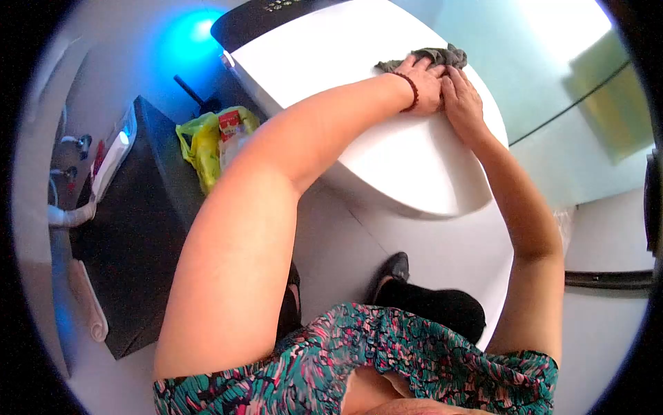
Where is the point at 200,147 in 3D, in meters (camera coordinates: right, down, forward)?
(-0.340, -0.135, 0.435)

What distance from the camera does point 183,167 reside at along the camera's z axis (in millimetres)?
448

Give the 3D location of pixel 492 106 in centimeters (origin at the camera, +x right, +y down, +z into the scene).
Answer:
(30.0, -18.7, 30.0)

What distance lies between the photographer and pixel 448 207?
0.931 feet

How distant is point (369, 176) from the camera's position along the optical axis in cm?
27.3

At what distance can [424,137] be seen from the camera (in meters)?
0.285

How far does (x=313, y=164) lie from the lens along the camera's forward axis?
185mm

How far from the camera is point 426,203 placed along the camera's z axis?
0.913ft

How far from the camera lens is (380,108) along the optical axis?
217 mm

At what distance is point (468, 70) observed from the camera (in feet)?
1.020

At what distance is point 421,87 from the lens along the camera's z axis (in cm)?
24.5
